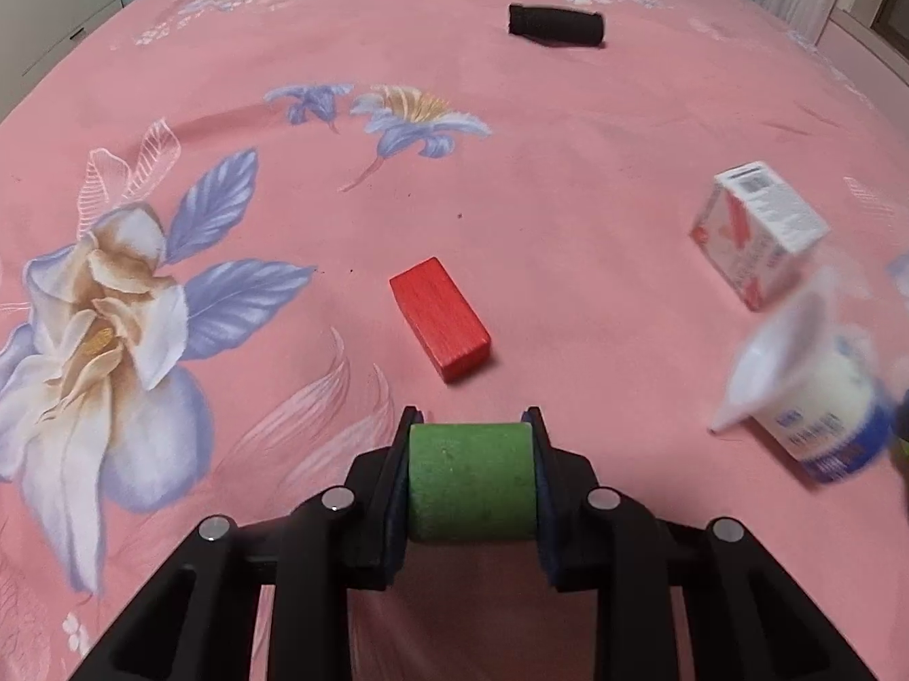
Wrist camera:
1. distance camera the dark green cylinder block at pixel (471, 482)
A rough figure will do. Use a full sentence.
From where the picture was taken, the dark green cylinder block at pixel (471, 482) is about 9 centimeters away.
2. Quick one: is the red block at pixel (441, 317) under 5 centimeters wide?
Yes
3. What size is the red block at pixel (441, 317) along its longest edge? A rough figure will do. Use a full sentence.
At full length, the red block at pixel (441, 317) measures close to 4 centimeters.
4. Tell me: the pink floral bedsheet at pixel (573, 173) or the black roll, which is nearer the camera? Use a full sentence.
The nearer to the camera, of the pink floral bedsheet and the black roll, is the pink floral bedsheet.
